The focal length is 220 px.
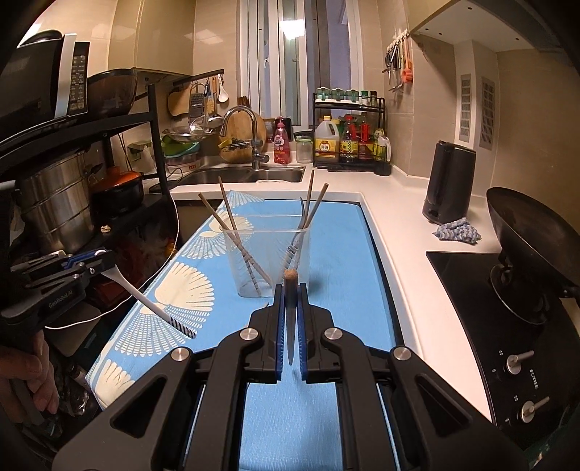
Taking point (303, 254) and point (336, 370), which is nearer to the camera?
point (336, 370)

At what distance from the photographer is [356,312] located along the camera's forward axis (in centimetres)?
38.2

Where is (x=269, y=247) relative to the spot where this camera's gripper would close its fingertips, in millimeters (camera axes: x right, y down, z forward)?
(-35, -19, 246)

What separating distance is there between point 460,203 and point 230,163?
1263 mm

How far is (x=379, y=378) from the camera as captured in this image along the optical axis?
0.06 meters

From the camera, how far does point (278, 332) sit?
0.09 metres

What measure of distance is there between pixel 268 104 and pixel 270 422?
1.54 m

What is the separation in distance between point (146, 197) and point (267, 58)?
3.759 feet

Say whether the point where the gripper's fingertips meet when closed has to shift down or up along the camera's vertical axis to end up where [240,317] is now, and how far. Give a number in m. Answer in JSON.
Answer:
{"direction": "down", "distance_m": 0.111}

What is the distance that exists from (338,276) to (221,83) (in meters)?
1.35

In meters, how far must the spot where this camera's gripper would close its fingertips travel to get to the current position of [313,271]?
0.37

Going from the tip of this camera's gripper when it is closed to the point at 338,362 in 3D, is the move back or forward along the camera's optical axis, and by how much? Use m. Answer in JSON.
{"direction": "back", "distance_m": 0.061}

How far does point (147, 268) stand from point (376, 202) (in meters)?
0.99

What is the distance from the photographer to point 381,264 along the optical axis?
0.50 metres

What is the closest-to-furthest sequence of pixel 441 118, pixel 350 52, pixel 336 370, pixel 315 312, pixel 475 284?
pixel 336 370, pixel 315 312, pixel 475 284, pixel 441 118, pixel 350 52

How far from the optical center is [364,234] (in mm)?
618

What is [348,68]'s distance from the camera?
1.07 metres

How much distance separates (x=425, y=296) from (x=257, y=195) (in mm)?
686

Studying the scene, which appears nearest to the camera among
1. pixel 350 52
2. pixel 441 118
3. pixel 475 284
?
pixel 475 284

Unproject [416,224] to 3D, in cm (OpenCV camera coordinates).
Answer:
(36.5, -3.8, 57.0)

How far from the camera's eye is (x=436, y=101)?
2.092ft

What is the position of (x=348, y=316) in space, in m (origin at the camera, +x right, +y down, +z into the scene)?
(0.107, 0.143, 0.378)

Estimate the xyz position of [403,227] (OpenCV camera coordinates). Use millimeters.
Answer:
(312, -27, 555)

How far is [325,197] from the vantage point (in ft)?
2.69

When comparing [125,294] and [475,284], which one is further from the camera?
[125,294]

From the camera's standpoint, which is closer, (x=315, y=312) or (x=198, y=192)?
(x=315, y=312)

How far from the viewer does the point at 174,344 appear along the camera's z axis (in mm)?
321
